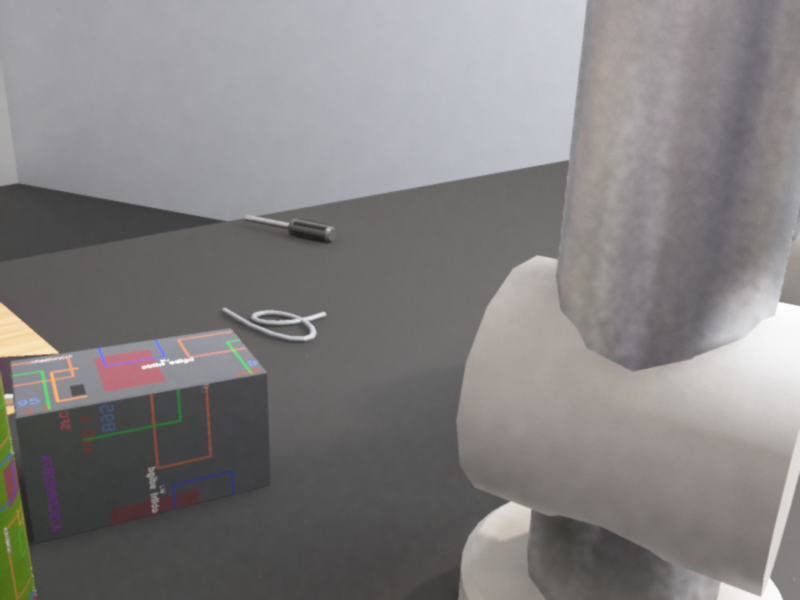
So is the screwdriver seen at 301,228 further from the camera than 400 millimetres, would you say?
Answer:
Yes.
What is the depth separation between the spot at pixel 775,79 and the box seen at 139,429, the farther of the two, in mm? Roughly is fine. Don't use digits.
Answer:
One hundred sixty-five millimetres.
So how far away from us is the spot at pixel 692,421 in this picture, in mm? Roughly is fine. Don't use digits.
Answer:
Two hundred thirty-seven millimetres.
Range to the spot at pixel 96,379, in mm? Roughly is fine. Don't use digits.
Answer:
Three hundred ninety-two millimetres.
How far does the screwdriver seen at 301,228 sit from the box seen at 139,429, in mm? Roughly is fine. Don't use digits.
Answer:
Five hundred sixty-four millimetres.
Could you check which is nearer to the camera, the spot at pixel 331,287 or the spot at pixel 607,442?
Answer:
The spot at pixel 607,442.
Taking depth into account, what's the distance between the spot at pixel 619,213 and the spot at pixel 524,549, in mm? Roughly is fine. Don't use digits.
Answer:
One hundred sixty-three millimetres.
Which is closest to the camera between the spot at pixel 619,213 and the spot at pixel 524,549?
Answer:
The spot at pixel 619,213.
